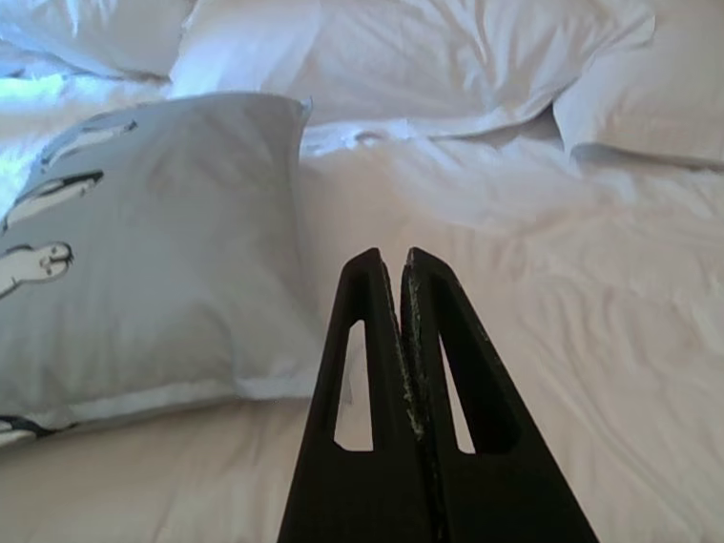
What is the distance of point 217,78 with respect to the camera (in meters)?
0.948

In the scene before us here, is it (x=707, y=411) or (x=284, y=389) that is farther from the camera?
(x=707, y=411)

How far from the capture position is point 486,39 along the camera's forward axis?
0.976 meters

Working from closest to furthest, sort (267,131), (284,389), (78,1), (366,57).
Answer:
(284,389)
(267,131)
(366,57)
(78,1)

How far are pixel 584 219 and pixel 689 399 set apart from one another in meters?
0.313

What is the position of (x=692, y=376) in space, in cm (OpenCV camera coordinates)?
(31.1, 9.9, 57.4)

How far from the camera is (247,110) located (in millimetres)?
743

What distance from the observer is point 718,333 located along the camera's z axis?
622mm

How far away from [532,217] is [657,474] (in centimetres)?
39.2

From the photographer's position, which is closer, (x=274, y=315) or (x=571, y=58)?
(x=274, y=315)

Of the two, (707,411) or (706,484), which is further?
(707,411)

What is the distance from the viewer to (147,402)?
447 mm

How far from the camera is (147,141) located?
61.4 centimetres

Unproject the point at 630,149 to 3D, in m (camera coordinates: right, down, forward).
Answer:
(0.379, -0.173, 0.877)

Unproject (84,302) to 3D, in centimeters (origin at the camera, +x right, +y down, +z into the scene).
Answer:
(-21.1, 2.3, 46.1)

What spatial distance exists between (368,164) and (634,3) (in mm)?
493

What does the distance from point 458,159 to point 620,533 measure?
0.602 metres

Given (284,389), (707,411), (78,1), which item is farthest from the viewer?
(78,1)

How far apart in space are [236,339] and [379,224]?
380mm

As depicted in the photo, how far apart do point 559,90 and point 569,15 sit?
11.3 cm

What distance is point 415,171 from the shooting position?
0.909 meters

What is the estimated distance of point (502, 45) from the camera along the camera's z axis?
0.971 metres

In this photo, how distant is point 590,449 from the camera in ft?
1.673
